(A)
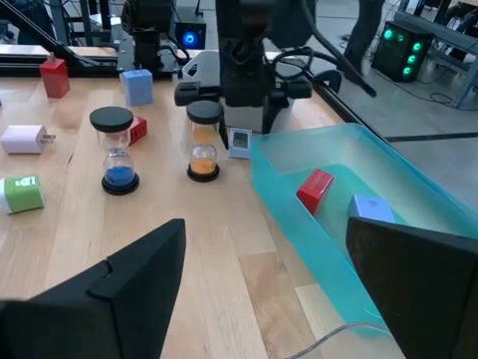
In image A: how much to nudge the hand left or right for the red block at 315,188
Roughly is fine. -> right 78 millimetres
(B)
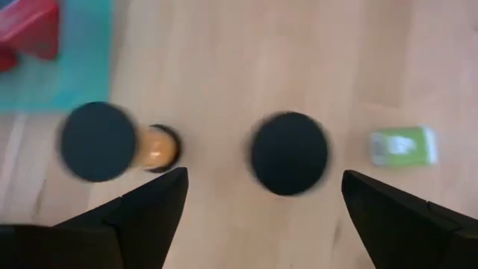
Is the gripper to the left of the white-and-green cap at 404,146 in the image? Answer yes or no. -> yes
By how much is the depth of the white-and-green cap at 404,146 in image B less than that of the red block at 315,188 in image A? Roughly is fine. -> 190 millimetres
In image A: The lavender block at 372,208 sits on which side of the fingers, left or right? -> right
